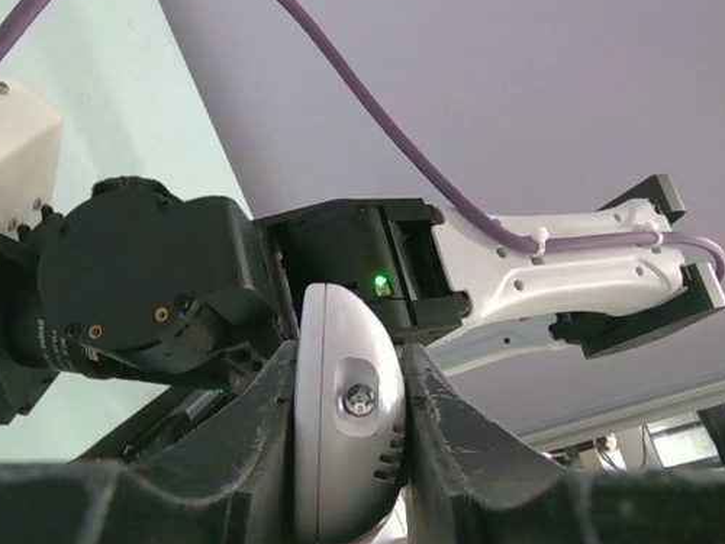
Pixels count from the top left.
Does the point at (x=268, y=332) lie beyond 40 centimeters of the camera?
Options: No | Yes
No

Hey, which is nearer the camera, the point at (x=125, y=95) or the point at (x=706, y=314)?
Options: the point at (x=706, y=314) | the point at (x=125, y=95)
the point at (x=706, y=314)

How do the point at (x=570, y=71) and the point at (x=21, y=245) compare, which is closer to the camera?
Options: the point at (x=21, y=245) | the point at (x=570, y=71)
the point at (x=21, y=245)

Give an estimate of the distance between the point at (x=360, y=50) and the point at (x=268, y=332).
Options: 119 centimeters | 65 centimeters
65 centimeters

